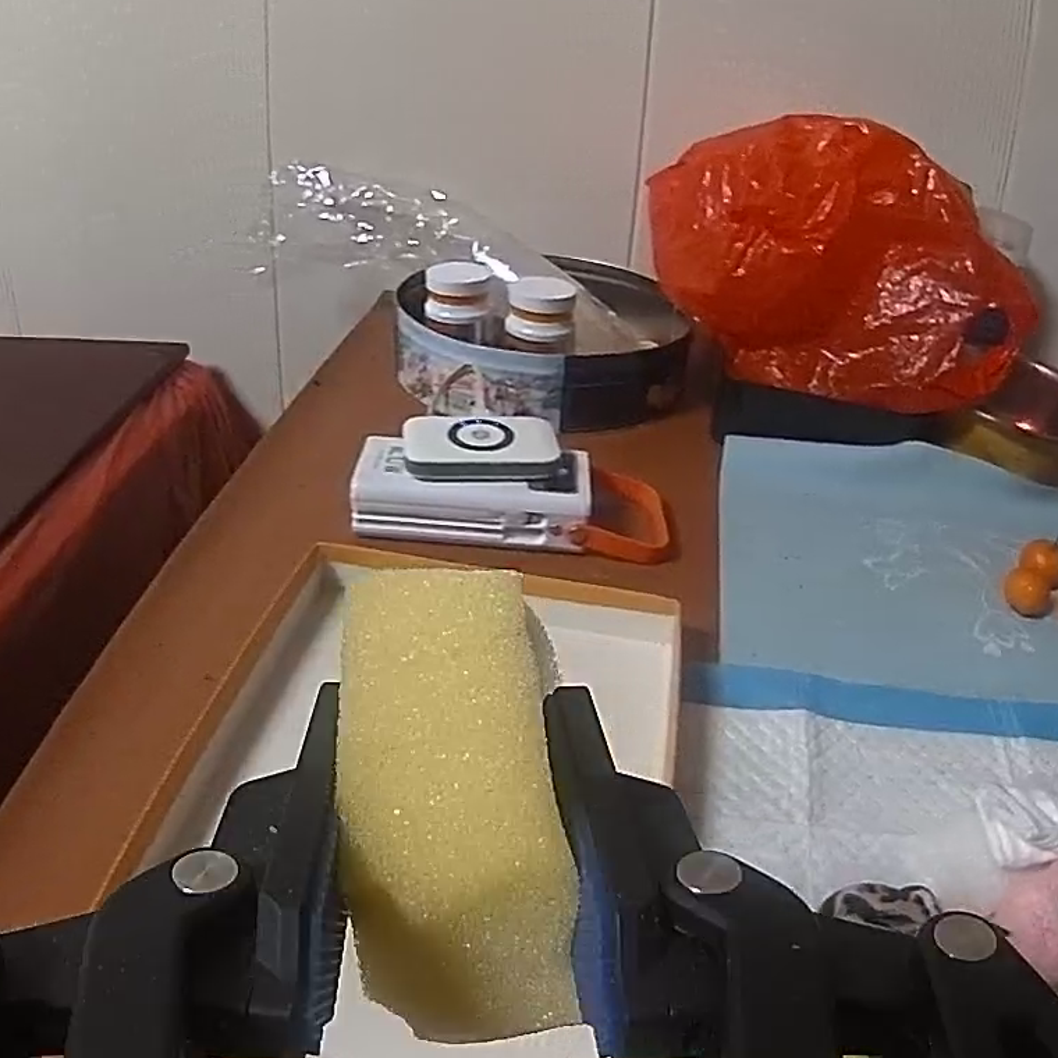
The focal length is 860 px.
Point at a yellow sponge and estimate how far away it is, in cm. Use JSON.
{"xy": [444, 785], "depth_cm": 9.1}
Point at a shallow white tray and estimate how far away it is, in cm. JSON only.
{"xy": [613, 657], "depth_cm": 45.9}
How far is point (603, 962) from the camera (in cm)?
6.7
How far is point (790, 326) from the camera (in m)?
0.630
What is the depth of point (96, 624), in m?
0.750
